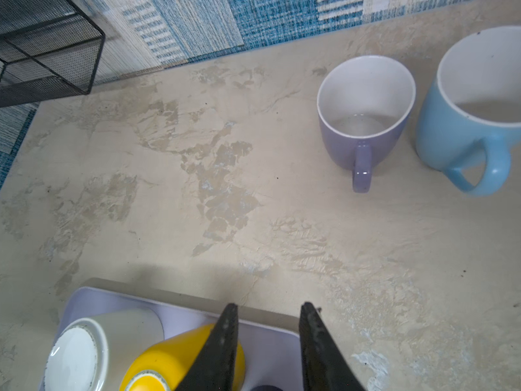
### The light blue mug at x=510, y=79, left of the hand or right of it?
right

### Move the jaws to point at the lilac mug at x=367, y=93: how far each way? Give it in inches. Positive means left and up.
-4.6, 2.7

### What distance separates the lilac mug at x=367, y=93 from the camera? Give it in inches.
10.1

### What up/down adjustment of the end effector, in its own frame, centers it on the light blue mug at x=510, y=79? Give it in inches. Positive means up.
3.3

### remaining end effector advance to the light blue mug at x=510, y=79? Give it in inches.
5.8

